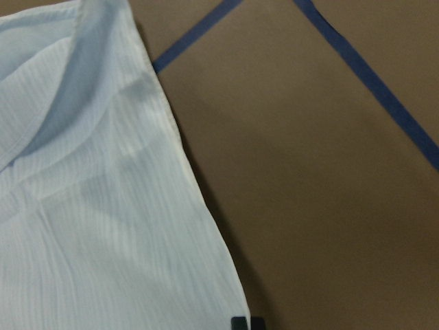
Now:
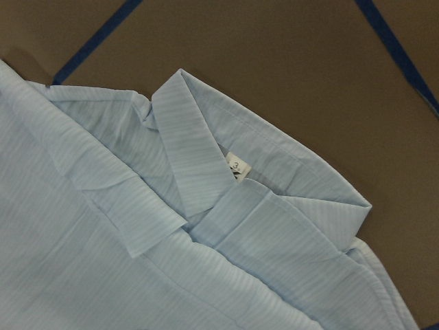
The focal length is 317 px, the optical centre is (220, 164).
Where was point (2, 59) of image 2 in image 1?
out of view
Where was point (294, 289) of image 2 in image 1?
out of view
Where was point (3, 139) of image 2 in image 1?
out of view
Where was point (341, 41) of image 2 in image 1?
[350, 127]
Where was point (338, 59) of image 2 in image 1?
[349, 147]
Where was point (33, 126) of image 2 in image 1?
out of view
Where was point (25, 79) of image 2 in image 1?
out of view
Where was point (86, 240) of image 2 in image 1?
out of view
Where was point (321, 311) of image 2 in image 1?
out of view
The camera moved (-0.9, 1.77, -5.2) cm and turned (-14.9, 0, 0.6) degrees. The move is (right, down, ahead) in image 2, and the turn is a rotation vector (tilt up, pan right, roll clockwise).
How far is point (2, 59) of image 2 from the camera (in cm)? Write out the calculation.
Same point in image 1: out of view, so can't triangulate
Depth by eye ≈ 31.0 cm
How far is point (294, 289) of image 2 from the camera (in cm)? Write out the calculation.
Same point in image 1: out of view, so can't triangulate
Depth by eye ≈ 29.5 cm
